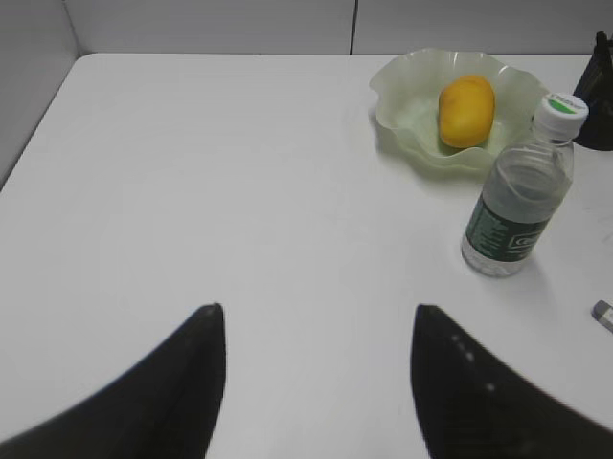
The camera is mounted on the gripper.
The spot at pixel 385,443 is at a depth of 32.9 centimeters.
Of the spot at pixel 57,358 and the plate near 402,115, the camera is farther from the plate near 402,115.
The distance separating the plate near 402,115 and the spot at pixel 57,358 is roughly 44.8 centimeters.
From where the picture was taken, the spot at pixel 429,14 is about 66.9 centimeters away.
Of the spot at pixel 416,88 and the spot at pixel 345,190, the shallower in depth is the spot at pixel 345,190.
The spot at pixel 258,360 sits 36.7 centimeters from the camera.
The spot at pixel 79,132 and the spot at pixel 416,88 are 41.1 centimeters apart.
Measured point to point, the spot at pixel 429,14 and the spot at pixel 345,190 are 33.5 centimeters apart.
